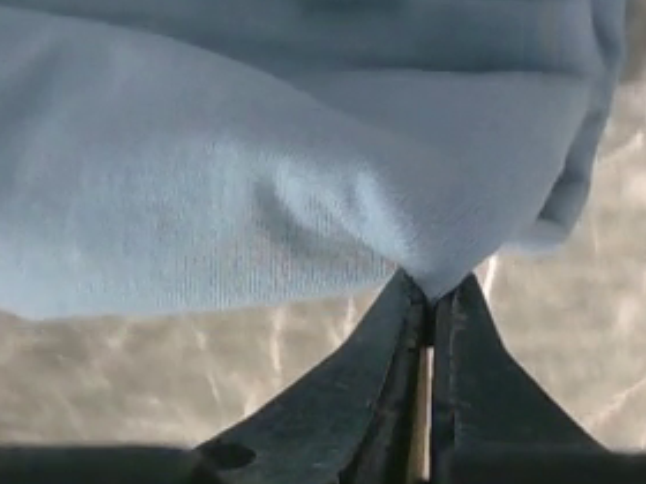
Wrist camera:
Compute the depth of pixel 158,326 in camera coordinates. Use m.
About 0.428 metres.

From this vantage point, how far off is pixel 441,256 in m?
About 0.134 metres.

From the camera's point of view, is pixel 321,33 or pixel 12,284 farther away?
Pixel 321,33.

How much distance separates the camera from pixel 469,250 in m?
About 0.135 metres.

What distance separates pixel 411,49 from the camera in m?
About 0.257 metres.

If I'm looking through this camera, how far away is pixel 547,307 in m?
About 0.326 metres.

